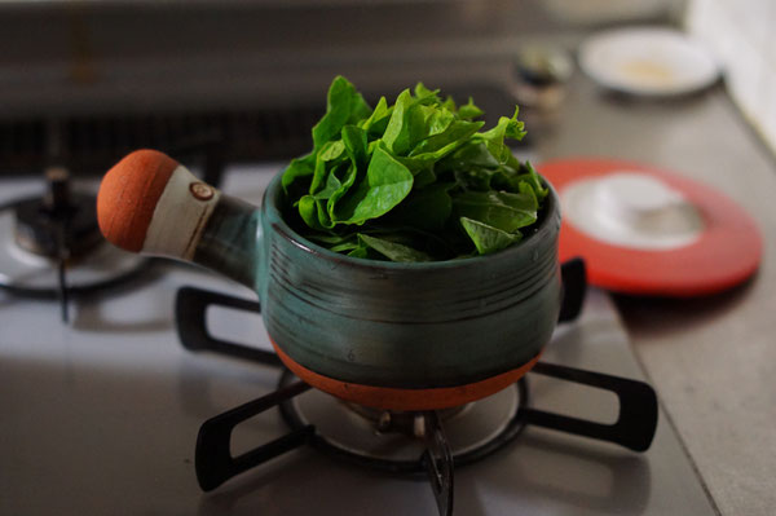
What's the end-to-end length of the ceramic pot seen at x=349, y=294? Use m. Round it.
0.25 metres
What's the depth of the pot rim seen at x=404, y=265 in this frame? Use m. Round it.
0.67 metres
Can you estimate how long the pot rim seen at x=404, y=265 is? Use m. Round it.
0.15 metres
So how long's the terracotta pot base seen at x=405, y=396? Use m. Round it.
0.14 metres
